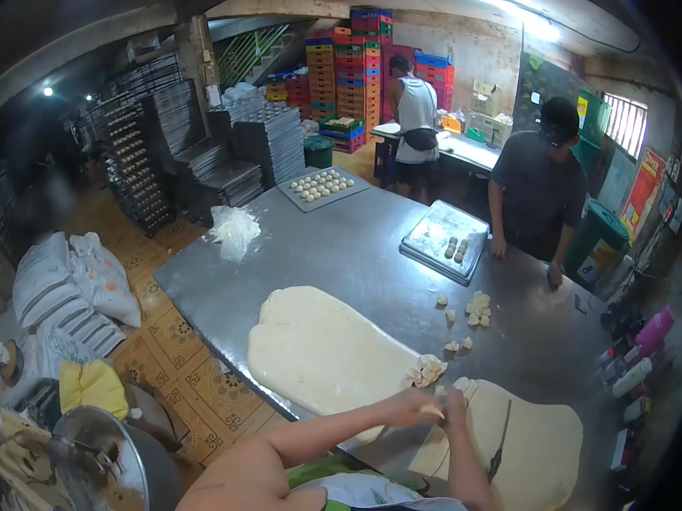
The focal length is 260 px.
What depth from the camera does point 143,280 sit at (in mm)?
2008

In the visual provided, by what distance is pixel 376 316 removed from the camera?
87.5cm

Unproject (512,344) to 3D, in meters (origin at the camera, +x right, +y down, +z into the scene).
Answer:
(0.671, 0.331, 0.808)

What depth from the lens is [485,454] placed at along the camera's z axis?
505mm

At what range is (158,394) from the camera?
1.28 m

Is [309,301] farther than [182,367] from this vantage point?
No

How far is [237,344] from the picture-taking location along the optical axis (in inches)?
31.27

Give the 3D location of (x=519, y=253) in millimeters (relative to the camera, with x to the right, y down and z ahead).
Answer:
(878, -11, 1062)

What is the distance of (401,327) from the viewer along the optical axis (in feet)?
2.78

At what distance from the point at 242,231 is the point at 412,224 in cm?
79.7

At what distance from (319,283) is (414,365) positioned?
1.519 ft

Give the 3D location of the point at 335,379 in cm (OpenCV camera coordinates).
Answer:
(-0.9, 35.8, 69.6)

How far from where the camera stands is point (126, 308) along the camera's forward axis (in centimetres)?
149.2

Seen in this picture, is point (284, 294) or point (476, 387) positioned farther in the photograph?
point (284, 294)

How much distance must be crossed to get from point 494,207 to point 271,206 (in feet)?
3.75

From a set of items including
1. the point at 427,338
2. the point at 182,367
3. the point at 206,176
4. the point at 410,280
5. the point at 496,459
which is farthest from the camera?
the point at 206,176

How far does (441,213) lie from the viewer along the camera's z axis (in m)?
1.29

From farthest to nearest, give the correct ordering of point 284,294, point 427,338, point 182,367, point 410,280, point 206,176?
point 206,176, point 182,367, point 410,280, point 284,294, point 427,338

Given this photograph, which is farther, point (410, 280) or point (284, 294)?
point (410, 280)

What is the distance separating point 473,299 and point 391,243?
435mm

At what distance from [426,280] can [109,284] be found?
7.253 ft

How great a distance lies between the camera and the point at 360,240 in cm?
115.6

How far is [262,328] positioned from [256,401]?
89.9 cm
